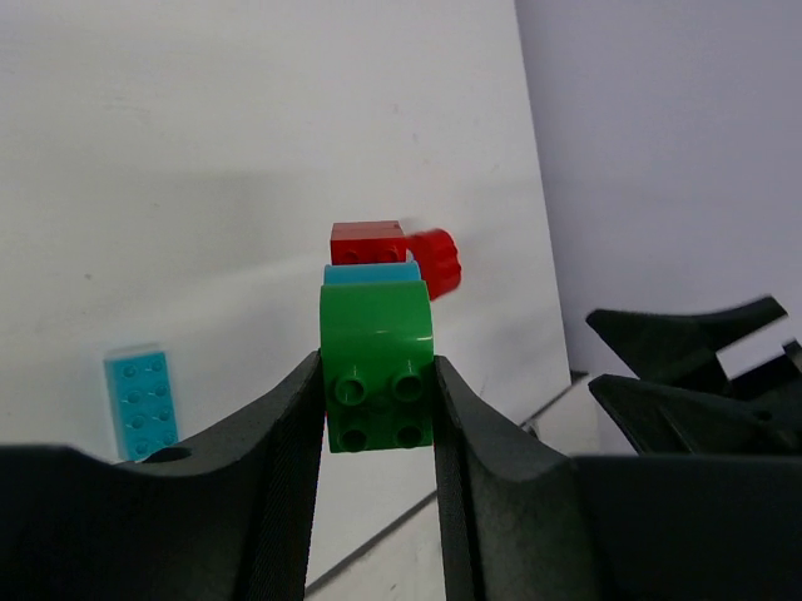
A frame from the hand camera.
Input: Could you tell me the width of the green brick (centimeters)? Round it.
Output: 3 cm
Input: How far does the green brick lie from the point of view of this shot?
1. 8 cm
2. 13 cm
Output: 2
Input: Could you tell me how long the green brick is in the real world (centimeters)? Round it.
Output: 5 cm
